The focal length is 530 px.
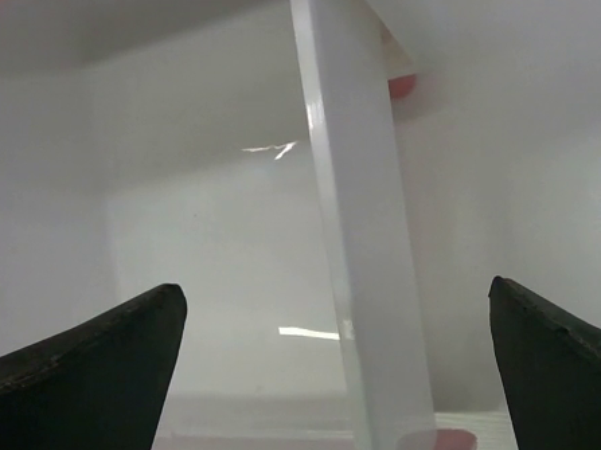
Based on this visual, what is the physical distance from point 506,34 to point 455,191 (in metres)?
0.128

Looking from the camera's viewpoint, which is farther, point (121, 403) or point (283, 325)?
point (283, 325)

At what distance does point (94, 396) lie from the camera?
4.06 inches

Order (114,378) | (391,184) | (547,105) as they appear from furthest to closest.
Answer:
(547,105)
(391,184)
(114,378)

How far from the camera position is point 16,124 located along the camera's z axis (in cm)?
41.0

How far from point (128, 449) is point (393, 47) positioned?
0.880ft

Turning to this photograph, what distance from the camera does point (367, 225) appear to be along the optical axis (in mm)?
234

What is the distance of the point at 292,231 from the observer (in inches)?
15.43

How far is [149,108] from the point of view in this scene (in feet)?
1.444

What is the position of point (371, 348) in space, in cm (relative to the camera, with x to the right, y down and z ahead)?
(2.9, 5.0, 21.5)

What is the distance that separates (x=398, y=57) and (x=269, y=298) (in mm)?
195

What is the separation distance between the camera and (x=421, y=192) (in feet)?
1.373

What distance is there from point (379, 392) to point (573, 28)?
31.6 centimetres

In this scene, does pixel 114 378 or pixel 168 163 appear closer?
pixel 114 378

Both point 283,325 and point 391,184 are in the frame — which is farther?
point 283,325

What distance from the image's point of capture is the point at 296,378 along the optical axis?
397mm

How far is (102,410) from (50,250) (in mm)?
348

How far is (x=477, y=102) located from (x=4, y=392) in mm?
389

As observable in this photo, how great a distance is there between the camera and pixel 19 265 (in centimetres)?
39.8

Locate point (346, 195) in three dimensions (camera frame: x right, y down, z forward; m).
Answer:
(0.018, -0.012, 0.209)

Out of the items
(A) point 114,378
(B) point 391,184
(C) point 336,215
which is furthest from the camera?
(B) point 391,184

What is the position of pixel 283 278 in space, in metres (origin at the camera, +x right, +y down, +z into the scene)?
(-0.012, 0.040, 0.396)

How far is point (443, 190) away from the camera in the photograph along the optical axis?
0.410 metres
